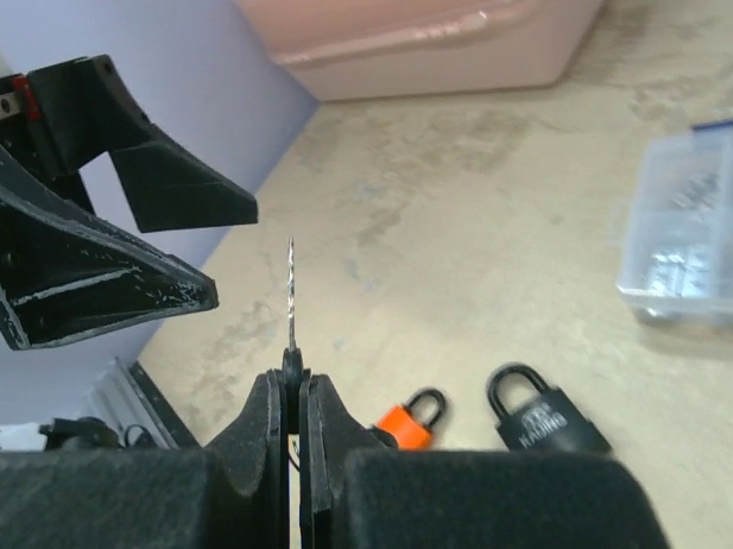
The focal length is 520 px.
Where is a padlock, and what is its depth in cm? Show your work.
Location: (411, 431)
Edge pixels: (399, 404), (432, 438)
Size in pixels = √((432 − 399)² + (438 − 404)²) = 47 px
Actual size ≈ 3.8 cm
Distance = focal length × actual size / size in pixels = 520 × 3.8 / 47 = 42.0 cm
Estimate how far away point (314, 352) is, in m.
0.544
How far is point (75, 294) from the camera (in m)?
0.215
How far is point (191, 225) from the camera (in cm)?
30.1
